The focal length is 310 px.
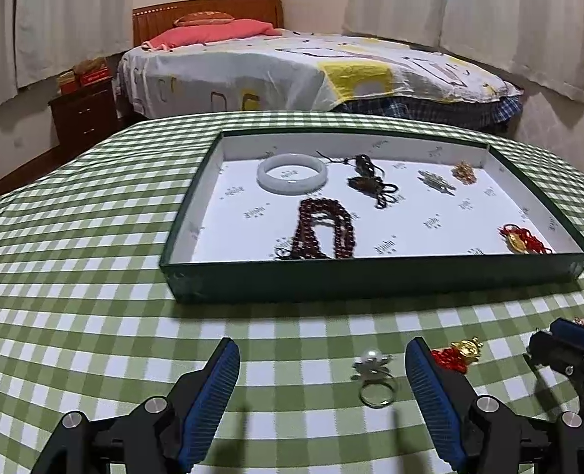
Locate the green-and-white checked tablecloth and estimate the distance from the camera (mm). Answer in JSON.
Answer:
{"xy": [73, 254], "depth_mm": 227}

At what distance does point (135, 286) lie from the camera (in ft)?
0.649

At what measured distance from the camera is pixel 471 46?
51.24 inches

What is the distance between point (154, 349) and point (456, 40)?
2015mm

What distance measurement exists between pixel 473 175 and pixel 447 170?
3.3cm

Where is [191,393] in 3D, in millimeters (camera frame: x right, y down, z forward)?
(-31, 46, 81)

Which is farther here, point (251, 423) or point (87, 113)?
point (87, 113)

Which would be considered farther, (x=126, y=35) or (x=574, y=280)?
(x=126, y=35)

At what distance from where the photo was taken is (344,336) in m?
0.167

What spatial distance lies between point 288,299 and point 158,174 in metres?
0.236

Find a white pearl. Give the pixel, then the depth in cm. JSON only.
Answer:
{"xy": [374, 376], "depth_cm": 14.6}

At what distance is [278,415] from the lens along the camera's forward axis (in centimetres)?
13.2

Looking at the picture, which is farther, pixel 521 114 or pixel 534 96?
pixel 521 114

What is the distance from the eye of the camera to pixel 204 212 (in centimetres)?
26.1

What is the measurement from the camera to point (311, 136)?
0.331 metres

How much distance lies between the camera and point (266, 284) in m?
0.174

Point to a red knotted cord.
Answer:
[456,355]

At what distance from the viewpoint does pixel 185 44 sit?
163.6 cm

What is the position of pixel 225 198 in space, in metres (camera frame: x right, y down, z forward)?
(-0.061, -0.036, 0.279)

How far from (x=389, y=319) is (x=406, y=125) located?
1.506ft
